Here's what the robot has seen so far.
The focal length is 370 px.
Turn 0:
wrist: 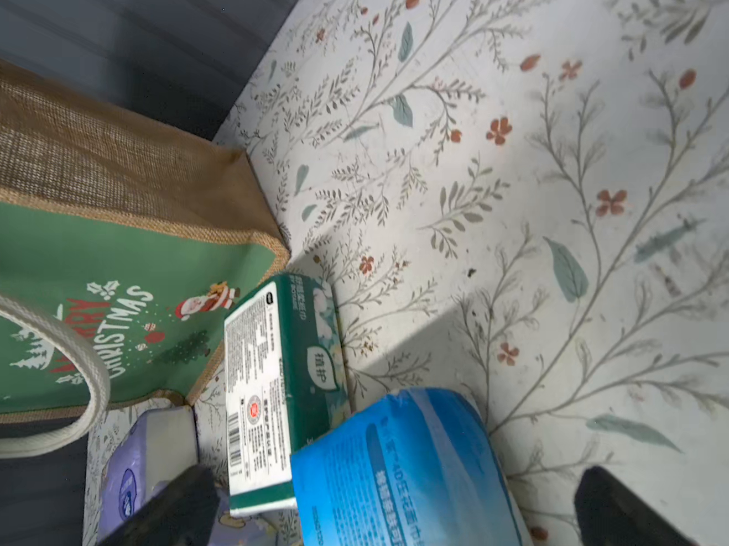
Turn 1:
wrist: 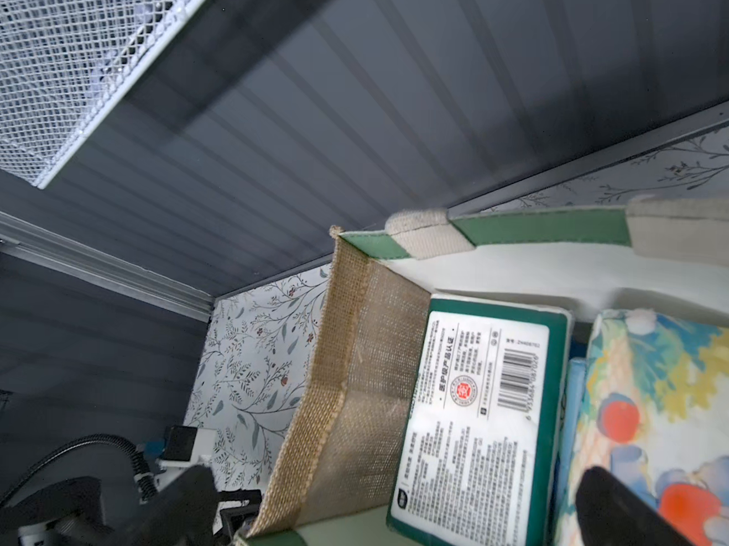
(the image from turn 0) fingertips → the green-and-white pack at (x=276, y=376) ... 168 millimeters
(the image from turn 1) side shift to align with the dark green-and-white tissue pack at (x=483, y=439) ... Right: 46 millimeters
